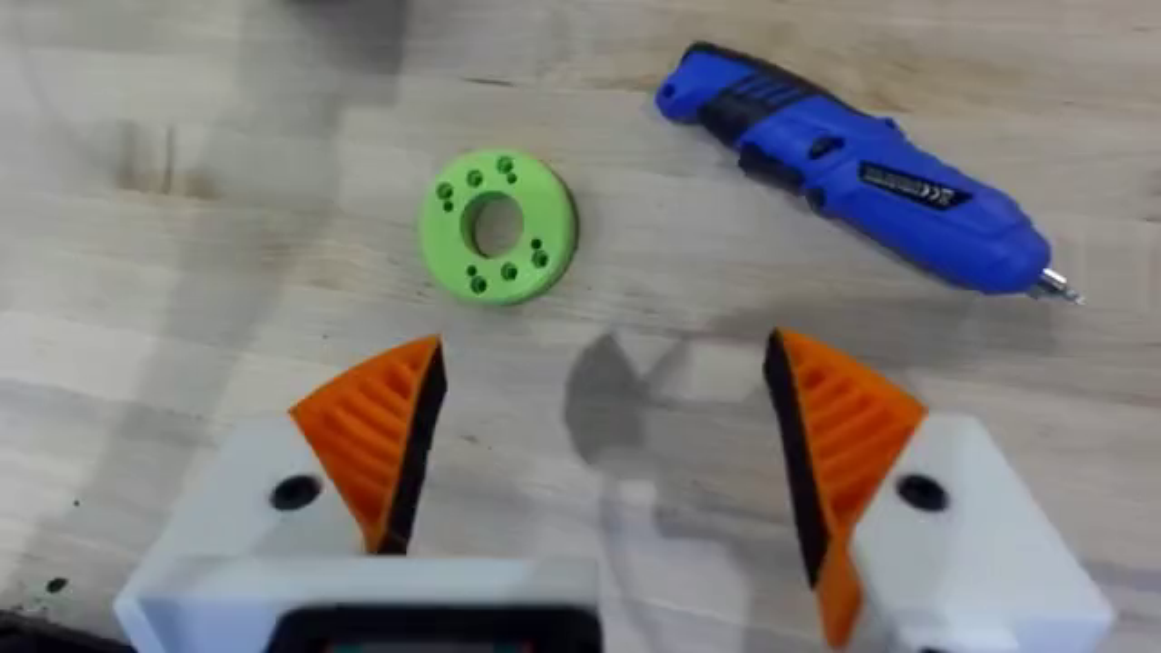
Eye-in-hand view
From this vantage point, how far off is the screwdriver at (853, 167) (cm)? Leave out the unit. 32.0
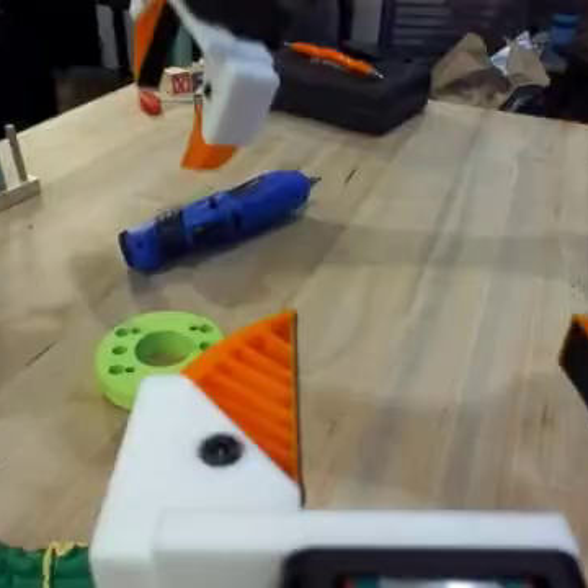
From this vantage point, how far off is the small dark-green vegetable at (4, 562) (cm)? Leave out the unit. 27.6
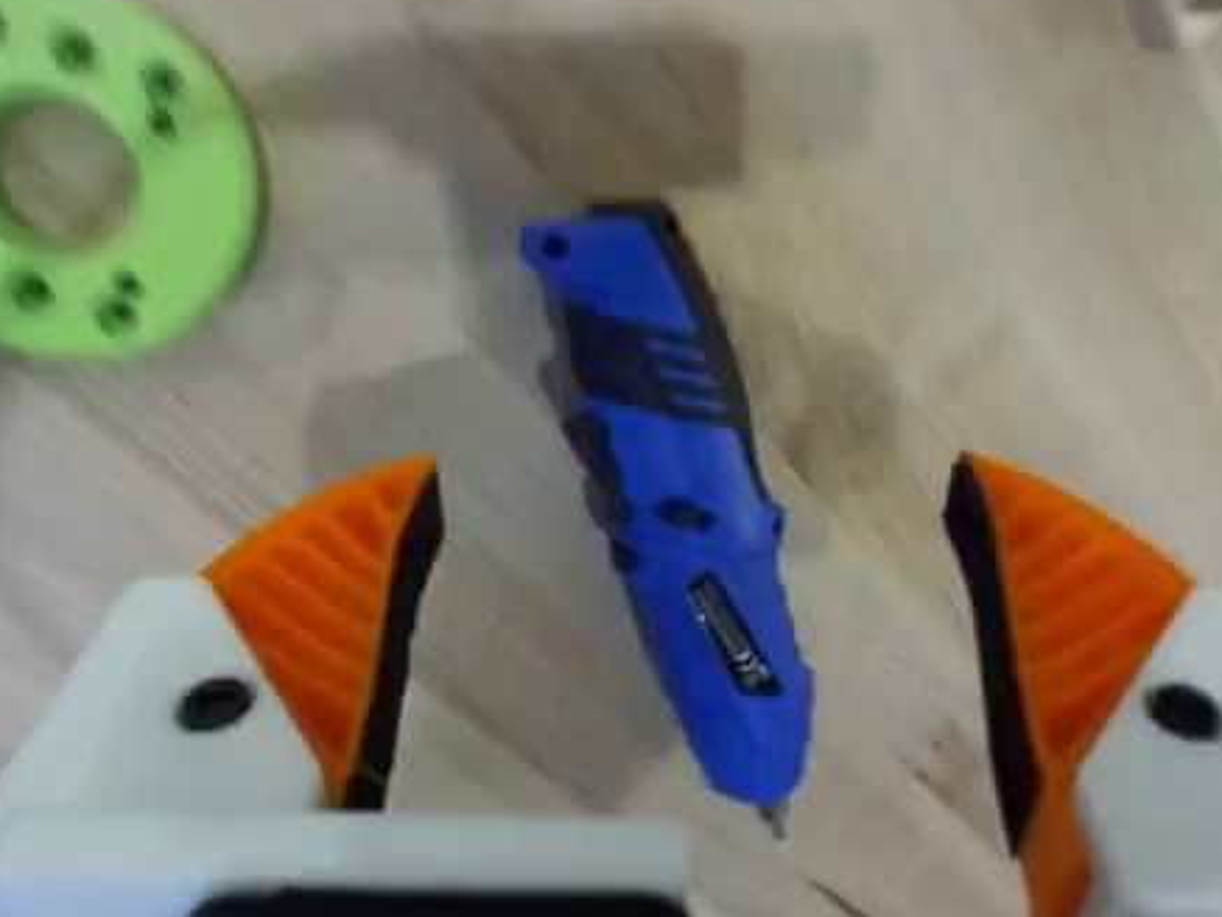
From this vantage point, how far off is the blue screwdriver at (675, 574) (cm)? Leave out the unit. 30.5
